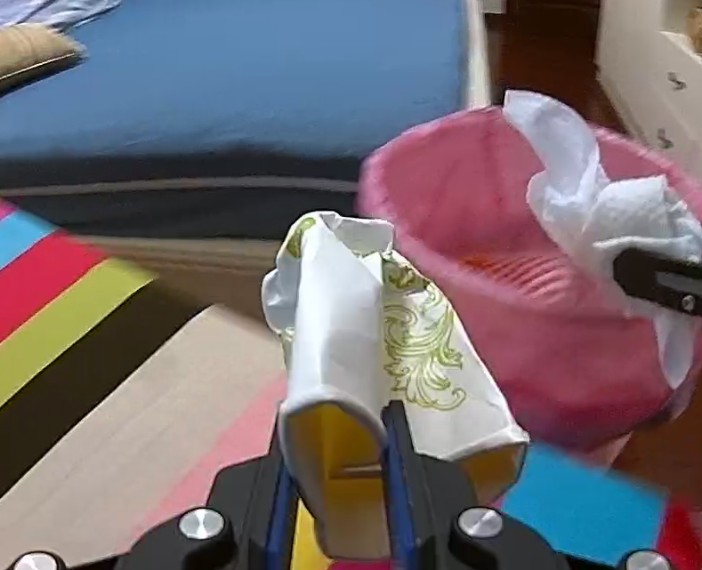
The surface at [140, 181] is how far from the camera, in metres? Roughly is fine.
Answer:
It's about 0.78 metres away.
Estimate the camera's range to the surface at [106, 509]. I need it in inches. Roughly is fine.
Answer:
Its depth is about 7 inches.
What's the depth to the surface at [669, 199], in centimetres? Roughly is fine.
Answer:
It's 18 centimetres away.
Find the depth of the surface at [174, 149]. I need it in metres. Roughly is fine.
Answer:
It's roughly 0.74 metres from the lens.
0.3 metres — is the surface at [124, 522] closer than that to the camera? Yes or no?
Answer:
Yes
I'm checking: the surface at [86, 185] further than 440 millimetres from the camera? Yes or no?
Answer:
Yes
